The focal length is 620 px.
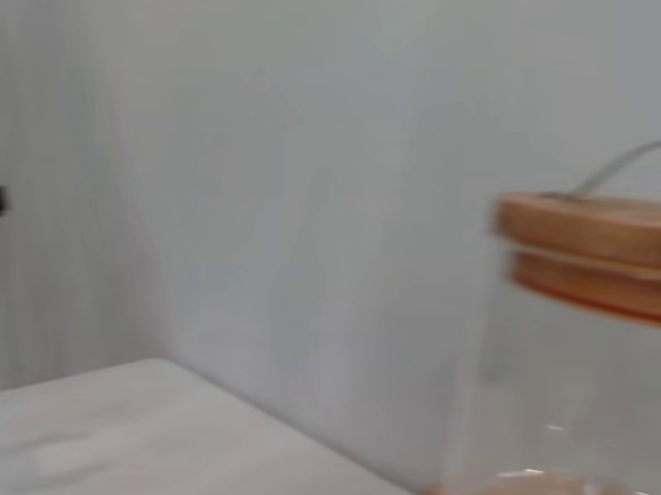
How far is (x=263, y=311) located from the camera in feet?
2.349

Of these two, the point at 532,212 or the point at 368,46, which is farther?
the point at 368,46

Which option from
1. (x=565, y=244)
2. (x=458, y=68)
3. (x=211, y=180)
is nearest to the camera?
(x=565, y=244)

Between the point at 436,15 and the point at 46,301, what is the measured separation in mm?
825

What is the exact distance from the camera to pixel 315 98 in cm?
62.4

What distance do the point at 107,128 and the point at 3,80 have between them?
1.062 ft

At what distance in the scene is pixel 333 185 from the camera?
622 millimetres

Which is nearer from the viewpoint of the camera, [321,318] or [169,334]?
[321,318]

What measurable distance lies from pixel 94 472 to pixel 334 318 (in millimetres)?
271

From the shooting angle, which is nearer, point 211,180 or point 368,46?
point 368,46

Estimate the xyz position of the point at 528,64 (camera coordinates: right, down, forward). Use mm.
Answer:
(140, -136, 464)

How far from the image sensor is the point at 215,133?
0.733 m

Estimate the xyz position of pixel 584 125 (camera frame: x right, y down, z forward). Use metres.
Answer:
(0.172, -0.086, 0.439)

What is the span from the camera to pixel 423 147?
546mm

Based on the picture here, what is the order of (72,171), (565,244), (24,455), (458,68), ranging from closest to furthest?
(565,244) < (458,68) < (24,455) < (72,171)

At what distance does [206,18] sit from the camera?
2.362ft

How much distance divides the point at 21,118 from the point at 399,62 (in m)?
0.752

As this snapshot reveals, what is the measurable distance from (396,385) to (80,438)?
1.101 feet

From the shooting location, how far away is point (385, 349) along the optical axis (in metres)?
0.605

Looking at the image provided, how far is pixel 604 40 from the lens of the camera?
1.390 feet

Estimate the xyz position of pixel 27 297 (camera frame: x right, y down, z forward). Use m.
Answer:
(-0.536, 0.084, 1.093)

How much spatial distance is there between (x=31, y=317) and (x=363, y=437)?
0.720 m

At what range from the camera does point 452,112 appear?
0.521m
